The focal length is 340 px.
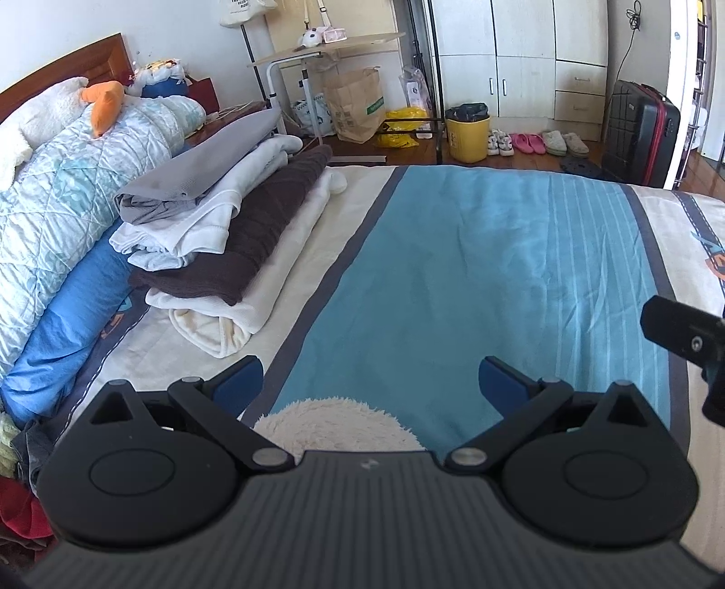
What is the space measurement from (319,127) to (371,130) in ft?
1.00

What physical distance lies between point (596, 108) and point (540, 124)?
0.40 m

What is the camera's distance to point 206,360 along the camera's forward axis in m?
0.44

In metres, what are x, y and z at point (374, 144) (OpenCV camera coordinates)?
(0.039, -0.784, 1.812)

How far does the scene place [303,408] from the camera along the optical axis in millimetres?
207

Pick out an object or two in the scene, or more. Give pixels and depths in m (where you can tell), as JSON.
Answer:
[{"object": "quilted pale-blue comforter", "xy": [59, 190]}, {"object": "cream fluffy fleece garment", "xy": [335, 424], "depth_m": 0.202}, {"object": "smooth cotton sheet", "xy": [476, 272], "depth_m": 0.466}]

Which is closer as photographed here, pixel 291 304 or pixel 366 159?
pixel 291 304

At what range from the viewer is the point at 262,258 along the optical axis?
444 mm

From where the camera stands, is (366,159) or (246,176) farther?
(366,159)

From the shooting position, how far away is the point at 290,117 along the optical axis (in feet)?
5.82

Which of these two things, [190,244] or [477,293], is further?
[477,293]

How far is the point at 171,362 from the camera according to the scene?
1.453 feet

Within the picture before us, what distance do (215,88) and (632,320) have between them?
187.7 centimetres

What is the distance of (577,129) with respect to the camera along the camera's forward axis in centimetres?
163.2

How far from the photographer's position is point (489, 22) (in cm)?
132.0

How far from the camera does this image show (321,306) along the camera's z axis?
475 mm

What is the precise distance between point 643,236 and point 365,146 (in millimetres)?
1610

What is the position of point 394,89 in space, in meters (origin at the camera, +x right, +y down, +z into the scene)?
(0.159, -1.166, 1.803)
